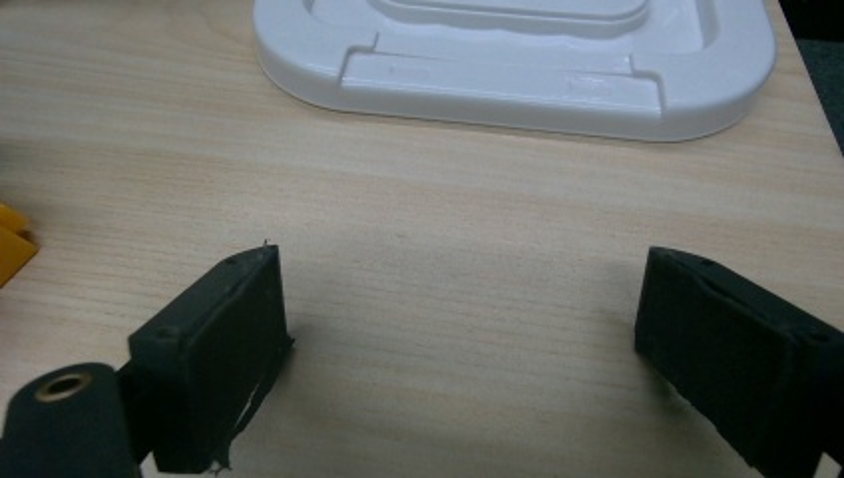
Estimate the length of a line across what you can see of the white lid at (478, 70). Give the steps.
Actual span ≈ 15.1 cm
Edges: (265, 70), (771, 70)
Apparent span = 771 − 265 = 506 px
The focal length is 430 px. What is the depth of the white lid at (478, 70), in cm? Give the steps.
Distance from the camera = focal length × actual span / apparent span = 430 × 15.1 / 506 = 12.8 cm
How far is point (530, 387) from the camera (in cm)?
9.4
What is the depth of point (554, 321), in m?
0.10
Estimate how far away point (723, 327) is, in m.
0.07
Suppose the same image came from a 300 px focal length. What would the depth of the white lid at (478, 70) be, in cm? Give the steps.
Distance from the camera = focal length × actual span / apparent span = 300 × 15.1 / 506 = 9.0 cm
